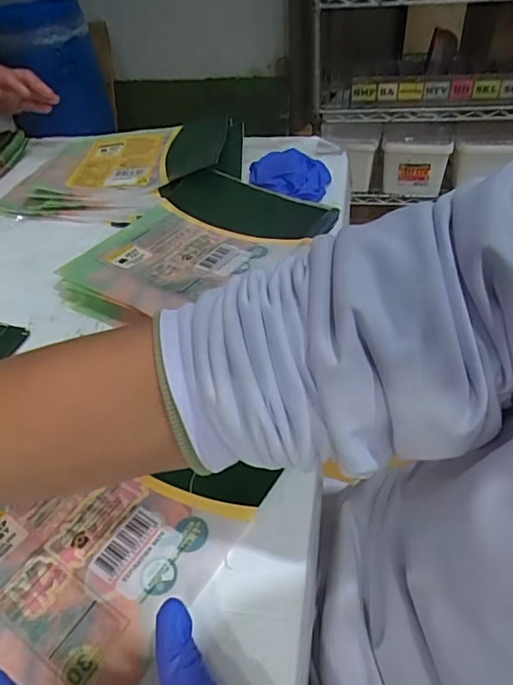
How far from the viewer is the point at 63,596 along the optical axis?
0.293 meters

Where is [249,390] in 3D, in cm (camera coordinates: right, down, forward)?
(-0.3, 2.1, 22.5)

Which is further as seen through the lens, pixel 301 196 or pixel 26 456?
pixel 301 196

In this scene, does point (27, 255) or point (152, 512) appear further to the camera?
point (27, 255)

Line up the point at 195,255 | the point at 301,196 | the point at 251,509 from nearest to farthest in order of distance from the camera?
the point at 251,509 → the point at 195,255 → the point at 301,196

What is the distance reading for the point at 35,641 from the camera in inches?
10.88

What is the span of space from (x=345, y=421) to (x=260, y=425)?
40 mm

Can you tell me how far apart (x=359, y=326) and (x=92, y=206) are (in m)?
0.477

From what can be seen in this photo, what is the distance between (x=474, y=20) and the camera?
53.21 inches

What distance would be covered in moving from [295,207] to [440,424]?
0.379 metres

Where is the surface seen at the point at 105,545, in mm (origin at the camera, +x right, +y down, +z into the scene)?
(-92, 124, 310)

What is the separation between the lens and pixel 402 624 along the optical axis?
291mm

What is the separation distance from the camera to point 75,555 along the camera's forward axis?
0.308 m

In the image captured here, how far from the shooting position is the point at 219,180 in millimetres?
576

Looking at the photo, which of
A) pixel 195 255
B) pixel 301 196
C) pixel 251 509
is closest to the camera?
pixel 251 509

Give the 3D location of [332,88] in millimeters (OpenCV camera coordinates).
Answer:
(215, -716, 1433)

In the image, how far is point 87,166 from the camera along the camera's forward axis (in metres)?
0.664

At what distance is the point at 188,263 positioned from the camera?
1.618 ft

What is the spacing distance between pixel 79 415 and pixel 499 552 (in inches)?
7.86

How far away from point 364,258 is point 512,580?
0.152 metres

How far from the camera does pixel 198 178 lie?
576 millimetres

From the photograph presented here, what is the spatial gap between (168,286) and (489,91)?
120.8 centimetres

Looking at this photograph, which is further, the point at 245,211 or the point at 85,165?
the point at 85,165
